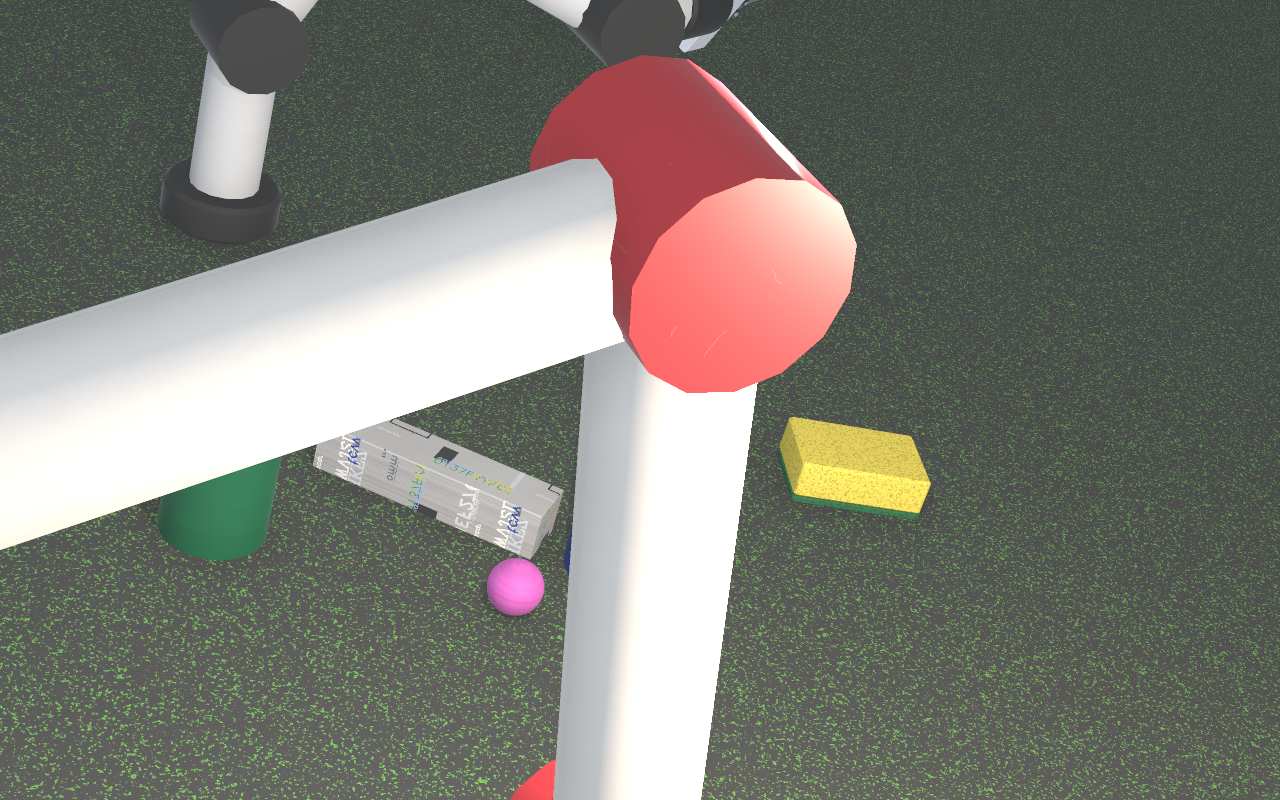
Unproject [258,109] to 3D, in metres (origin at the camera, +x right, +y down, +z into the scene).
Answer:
(-0.323, -0.246, 1.642)

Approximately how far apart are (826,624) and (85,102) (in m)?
0.900

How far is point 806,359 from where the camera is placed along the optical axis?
177.6cm

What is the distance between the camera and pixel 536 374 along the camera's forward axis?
1630 mm

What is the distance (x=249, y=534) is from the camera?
4.320 ft

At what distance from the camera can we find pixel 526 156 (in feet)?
6.542

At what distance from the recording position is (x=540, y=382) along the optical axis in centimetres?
162.1

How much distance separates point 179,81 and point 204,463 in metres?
1.375

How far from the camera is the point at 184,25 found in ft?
6.733

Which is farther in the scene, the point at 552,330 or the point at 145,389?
the point at 552,330

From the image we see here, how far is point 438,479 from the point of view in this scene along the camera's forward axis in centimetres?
140.2

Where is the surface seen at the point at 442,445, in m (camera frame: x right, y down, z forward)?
(-0.146, 0.034, 1.431)

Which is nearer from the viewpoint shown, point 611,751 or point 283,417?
point 283,417

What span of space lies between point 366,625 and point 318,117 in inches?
31.22

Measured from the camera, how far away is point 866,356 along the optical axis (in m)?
1.812

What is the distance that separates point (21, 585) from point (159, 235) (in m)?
0.496

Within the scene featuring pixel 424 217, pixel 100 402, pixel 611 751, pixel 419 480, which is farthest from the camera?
pixel 419 480
